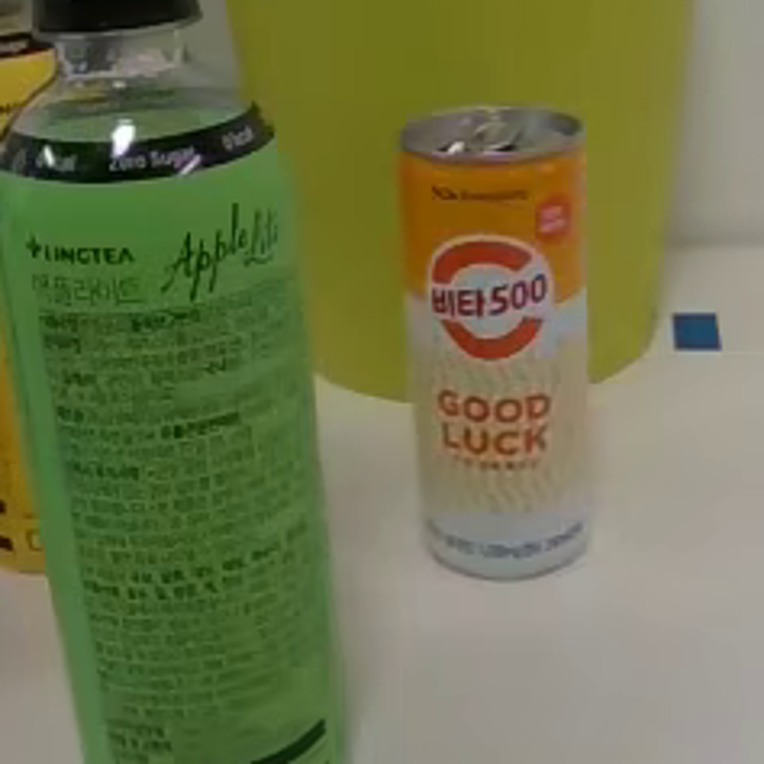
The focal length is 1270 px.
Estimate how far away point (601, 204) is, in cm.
47.3
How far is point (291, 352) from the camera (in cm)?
25.7
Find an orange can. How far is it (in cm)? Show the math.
Position in the image: (494, 336)
Edge pixels: (490, 107), (499, 578)
Size in pixels = sqrt((499 - 490)**2 + (578 - 107)**2) = 471 px
Physical size ~ 14.0 cm
Depth = focal length * physical size / size in pixels = 1270 * 14.0 / 471 = 37.7 cm
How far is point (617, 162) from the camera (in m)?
0.470
